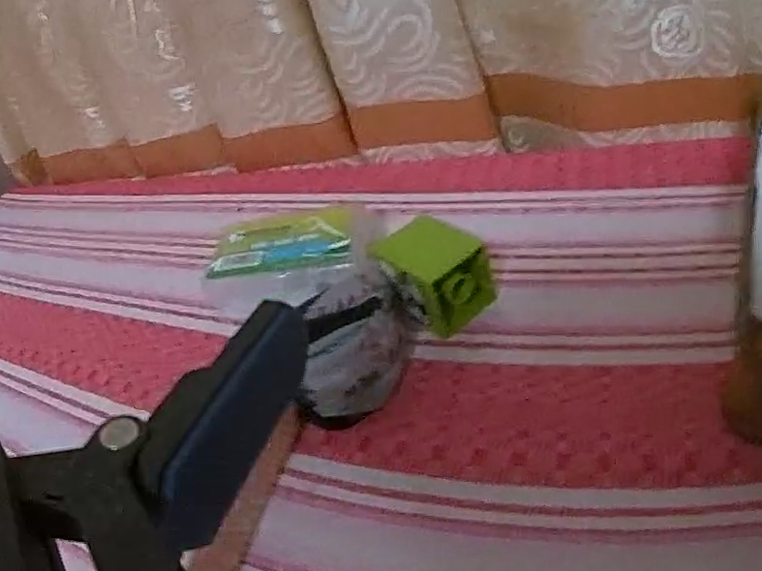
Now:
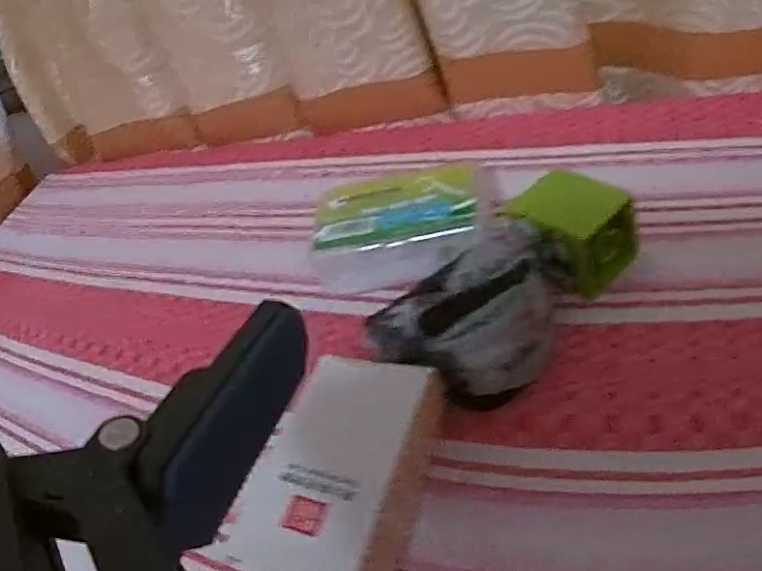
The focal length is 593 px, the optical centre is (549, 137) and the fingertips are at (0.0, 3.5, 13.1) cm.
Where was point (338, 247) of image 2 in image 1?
[229, 276]
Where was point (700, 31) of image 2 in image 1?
[591, 84]
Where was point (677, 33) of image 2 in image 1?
[569, 86]
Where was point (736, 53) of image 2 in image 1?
[627, 106]
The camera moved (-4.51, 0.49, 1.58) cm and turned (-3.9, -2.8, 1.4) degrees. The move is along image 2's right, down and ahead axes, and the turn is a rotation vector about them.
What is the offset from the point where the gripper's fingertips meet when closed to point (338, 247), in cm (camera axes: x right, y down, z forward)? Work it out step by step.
In image 1: (229, 276)
Lens distortion: too large to triangulate
Depth by eye ~ 22.5 cm
Right of the camera ~ -8.5 cm
Down from the camera ~ 4.4 cm
From the fingertips = (right, down, depth) - fingertips = (-8.5, 4.4, 22.5) - (0.0, 3.5, 13.1) = (-8.5, 0.9, 9.4) cm
Between the fingers? no
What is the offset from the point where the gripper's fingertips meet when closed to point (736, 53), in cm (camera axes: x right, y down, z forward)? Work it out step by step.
In image 1: (627, 106)
Lens distortion: too large to triangulate
Depth by eye ~ 32.6 cm
Right of the camera ~ 10.7 cm
Down from the camera ~ -4.8 cm
From the fingertips = (right, down, depth) - fingertips = (10.7, -4.8, 32.6) - (0.0, 3.5, 13.1) = (10.7, -8.3, 19.5) cm
Between the fingers? no
